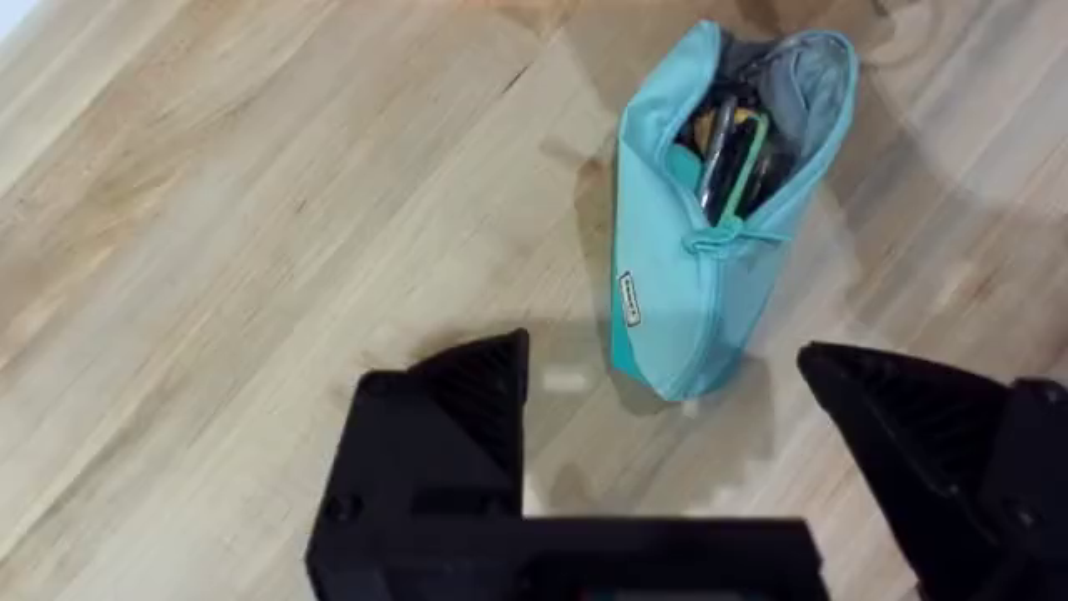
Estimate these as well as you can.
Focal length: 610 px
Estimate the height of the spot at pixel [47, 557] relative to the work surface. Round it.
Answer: Approx. 0 cm.
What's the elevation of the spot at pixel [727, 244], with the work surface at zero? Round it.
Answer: Approx. 9 cm.
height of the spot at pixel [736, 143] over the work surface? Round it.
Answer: Approx. 3 cm.
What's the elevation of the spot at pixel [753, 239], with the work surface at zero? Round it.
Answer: Approx. 8 cm.
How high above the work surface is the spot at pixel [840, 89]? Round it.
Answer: Approx. 8 cm.
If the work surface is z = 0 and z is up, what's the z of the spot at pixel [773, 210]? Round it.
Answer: Approx. 8 cm.
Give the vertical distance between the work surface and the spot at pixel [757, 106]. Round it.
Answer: Approx. 3 cm.
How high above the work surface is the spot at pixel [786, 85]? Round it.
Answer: Approx. 5 cm.
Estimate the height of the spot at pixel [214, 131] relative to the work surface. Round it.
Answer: Approx. 0 cm.
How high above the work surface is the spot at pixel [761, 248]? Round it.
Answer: Approx. 8 cm.
